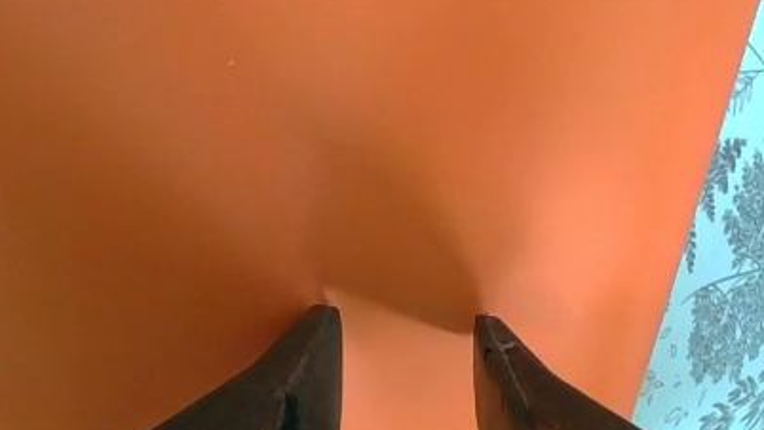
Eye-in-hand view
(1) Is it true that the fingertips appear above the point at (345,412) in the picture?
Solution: yes
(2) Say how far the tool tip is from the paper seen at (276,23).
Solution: 6.3 cm
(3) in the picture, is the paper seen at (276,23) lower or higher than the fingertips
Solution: higher
